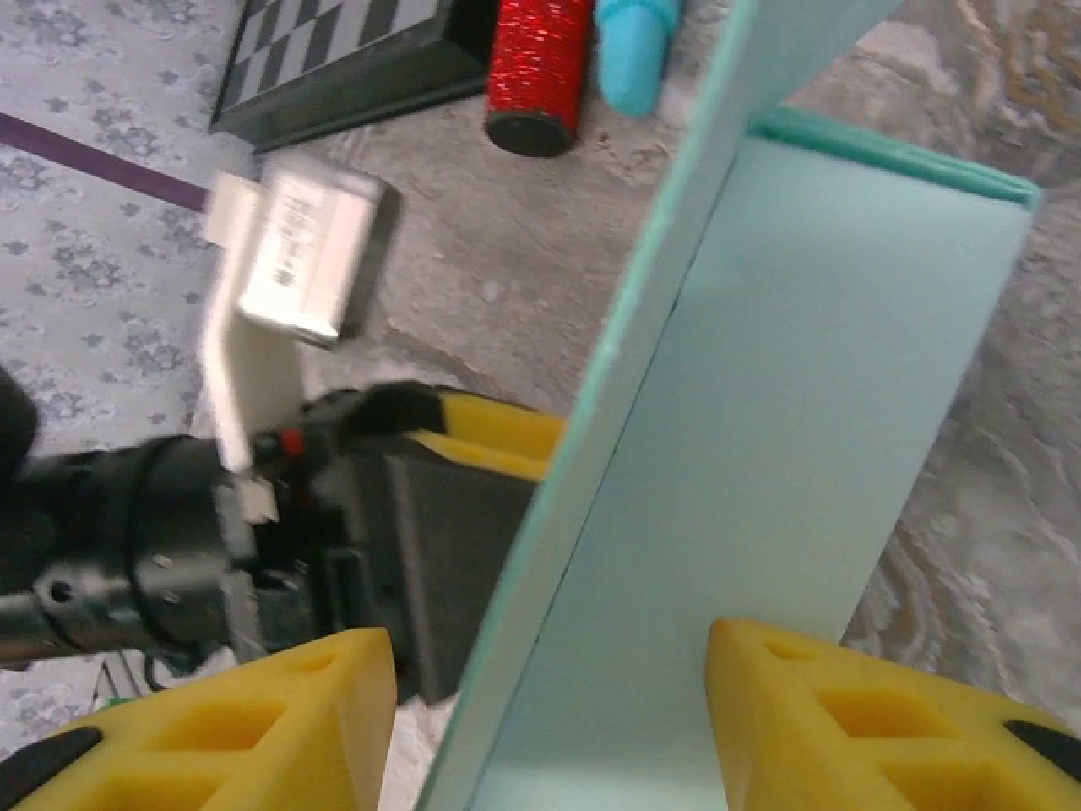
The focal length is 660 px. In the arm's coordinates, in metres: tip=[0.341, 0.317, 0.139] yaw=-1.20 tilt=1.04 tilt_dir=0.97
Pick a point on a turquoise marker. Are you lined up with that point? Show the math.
Turquoise marker: at (635, 29)
Where the gripper would land if lowered straight down: (575, 655)
Offset right in the image ≈ -0.031 m, after correcting for the viewing angle (in raw pixels, the point is right of the landing spot)
Offset up in the image ≈ 0.216 m
Image right, in the arm's axes = (cos(yaw), sin(yaw)) = (cos(-1.20), sin(-1.20)) = (0.362, -0.932)
Image up, in the arm's axes = (-sin(yaw), cos(yaw)) = (0.932, 0.362)
Move = offset right * image right + offset up * image up = -0.031 * (0.362, -0.932) + 0.216 * (0.932, 0.362) = (0.190, 0.107) m
New position = tip + move = (0.341, 0.317) + (0.190, 0.107) = (0.531, 0.424) m
Distance to move = sqrt(0.190^2 + 0.107^2) = 0.218 m
Lined up (within 0.02 m)? 0.218 >= 0.02, so no
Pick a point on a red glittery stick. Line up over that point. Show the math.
Red glittery stick: at (543, 34)
Where the gripper would land if lowered straight down: (575, 655)
Offset right in the image ≈ -0.070 m
Offset up in the image ≈ 0.237 m
Image right, in the arm's axes = (cos(yaw), sin(yaw)) = (cos(-1.20), sin(-1.20)) = (0.362, -0.932)
Image up, in the arm's axes = (-sin(yaw), cos(yaw)) = (0.932, 0.362)
Move = offset right * image right + offset up * image up = -0.070 * (0.362, -0.932) + 0.237 * (0.932, 0.362) = (0.196, 0.151) m
New position = tip + move = (0.341, 0.317) + (0.196, 0.151) = (0.537, 0.468) m
Distance to move = sqrt(0.196^2 + 0.151^2) = 0.247 m
Lined up already (within 0.02 m)? 0.247 >= 0.02, so no
